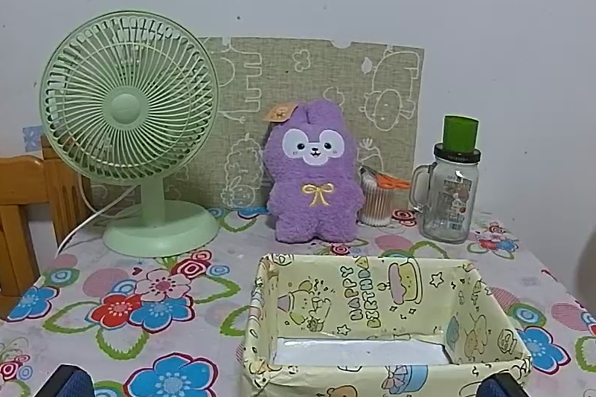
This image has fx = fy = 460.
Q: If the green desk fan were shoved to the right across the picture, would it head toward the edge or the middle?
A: The middle.
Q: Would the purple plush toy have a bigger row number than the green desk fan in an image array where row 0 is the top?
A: Yes.
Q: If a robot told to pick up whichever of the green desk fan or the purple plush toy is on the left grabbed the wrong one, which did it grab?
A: The purple plush toy.
